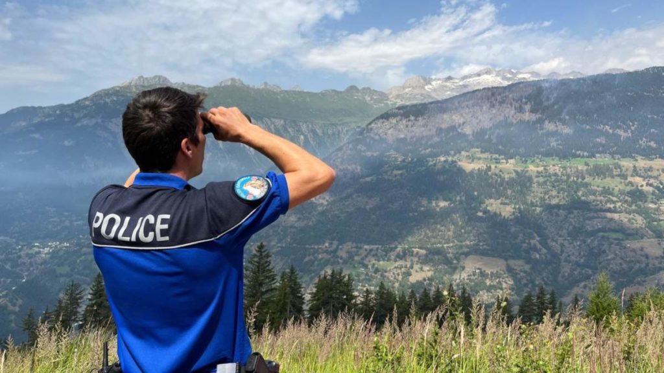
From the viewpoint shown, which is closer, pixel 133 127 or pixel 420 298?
pixel 133 127

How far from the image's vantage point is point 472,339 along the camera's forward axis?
4191mm

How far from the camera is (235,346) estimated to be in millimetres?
2082

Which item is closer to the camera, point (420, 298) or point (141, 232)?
point (141, 232)

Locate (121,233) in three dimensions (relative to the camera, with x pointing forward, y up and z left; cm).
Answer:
(200, -22, 99)

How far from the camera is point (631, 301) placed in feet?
46.8

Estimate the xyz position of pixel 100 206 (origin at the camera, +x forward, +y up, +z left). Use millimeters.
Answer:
(2158, -104, 1176)

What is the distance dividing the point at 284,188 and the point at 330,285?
148 feet

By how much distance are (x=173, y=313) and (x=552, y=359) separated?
2.80 m

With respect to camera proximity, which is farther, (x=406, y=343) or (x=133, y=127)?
(x=406, y=343)

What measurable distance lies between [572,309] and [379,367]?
8.16ft

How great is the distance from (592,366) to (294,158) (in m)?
2.36

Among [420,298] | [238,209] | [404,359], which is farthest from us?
[420,298]

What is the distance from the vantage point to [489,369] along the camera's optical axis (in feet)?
12.3

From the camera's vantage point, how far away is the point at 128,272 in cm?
198

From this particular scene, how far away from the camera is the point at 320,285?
1789 inches

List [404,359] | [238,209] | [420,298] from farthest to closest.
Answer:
[420,298] → [404,359] → [238,209]

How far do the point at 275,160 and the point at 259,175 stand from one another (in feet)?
0.59

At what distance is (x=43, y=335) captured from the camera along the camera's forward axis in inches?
173

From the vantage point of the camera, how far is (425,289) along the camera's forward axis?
1930 inches

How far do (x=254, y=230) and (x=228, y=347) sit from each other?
589 millimetres

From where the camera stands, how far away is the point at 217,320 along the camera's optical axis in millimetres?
2016

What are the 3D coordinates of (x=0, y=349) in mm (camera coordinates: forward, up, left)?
(5613, -2157, 4387)
